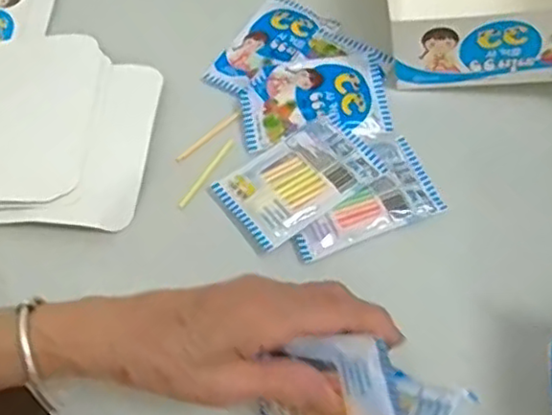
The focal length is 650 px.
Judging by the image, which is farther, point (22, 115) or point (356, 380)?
point (22, 115)

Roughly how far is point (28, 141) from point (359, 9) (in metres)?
0.293

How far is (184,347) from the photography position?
29.9 centimetres

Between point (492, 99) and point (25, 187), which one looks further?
point (492, 99)

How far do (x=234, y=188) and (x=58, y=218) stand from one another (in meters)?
0.118

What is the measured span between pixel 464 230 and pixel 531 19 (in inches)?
5.65

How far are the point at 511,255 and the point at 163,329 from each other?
254 millimetres

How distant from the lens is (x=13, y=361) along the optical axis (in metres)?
0.305

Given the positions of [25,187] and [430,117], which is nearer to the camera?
[25,187]

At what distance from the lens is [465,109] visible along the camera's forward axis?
483 millimetres

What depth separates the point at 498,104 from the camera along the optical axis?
48.3 centimetres

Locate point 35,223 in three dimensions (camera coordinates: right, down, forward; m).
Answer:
(-0.159, 0.011, 0.430)

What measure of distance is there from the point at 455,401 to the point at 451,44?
254 mm

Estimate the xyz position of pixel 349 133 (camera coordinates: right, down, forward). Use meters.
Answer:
(0.052, -0.052, 0.462)

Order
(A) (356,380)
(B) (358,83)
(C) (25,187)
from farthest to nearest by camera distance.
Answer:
1. (B) (358,83)
2. (C) (25,187)
3. (A) (356,380)

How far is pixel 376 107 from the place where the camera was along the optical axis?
0.473m

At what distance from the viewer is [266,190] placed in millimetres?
438

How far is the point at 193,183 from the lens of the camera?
452mm

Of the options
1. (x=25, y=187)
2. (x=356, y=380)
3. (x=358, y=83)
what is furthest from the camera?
(x=358, y=83)

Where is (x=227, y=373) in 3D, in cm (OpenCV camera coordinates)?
(-2.3, 7.9, 31.0)

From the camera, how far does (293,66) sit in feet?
1.587

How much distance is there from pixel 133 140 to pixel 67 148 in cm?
4.6

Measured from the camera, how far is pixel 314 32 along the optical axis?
1.683 ft
